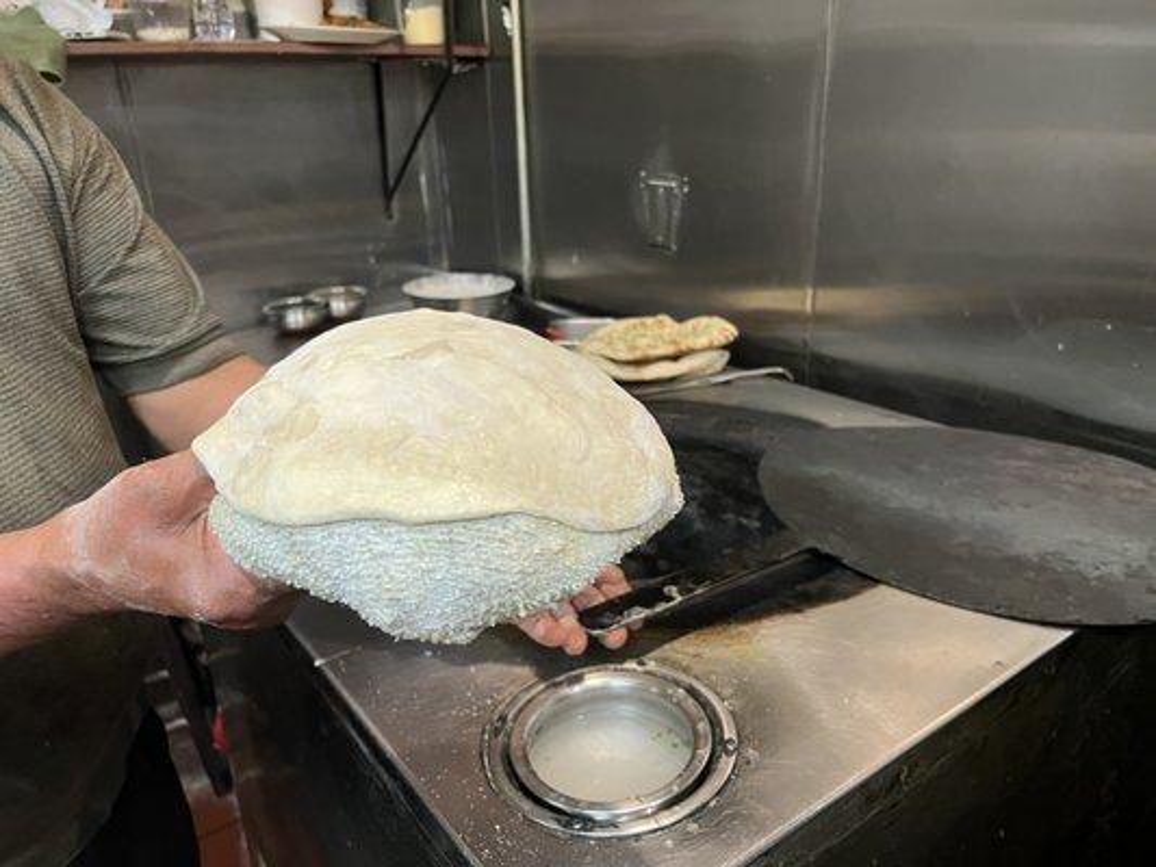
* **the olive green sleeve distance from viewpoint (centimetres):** 90
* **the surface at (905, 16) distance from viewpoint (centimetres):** 112
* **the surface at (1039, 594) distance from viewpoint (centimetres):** 79
